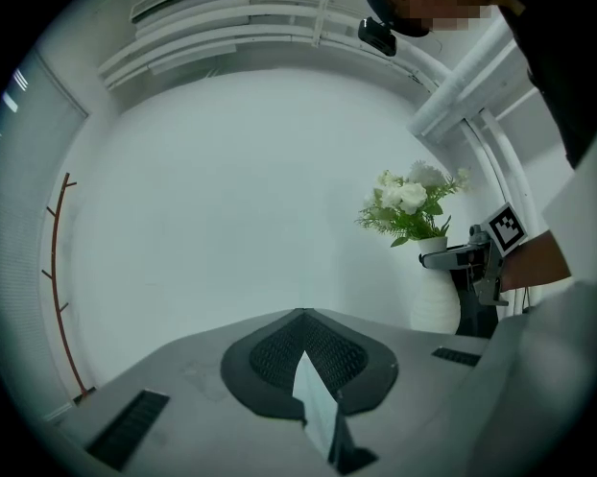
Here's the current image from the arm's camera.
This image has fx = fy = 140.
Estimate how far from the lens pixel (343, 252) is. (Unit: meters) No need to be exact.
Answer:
0.52 m.
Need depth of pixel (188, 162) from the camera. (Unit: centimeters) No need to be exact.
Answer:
52 cm.
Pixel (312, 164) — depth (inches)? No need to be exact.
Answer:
23 in.
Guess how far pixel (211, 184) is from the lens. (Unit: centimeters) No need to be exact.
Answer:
51 cm.
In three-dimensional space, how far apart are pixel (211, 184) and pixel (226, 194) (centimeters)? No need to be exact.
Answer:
8 cm.
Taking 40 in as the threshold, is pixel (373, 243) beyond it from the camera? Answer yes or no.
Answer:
No.
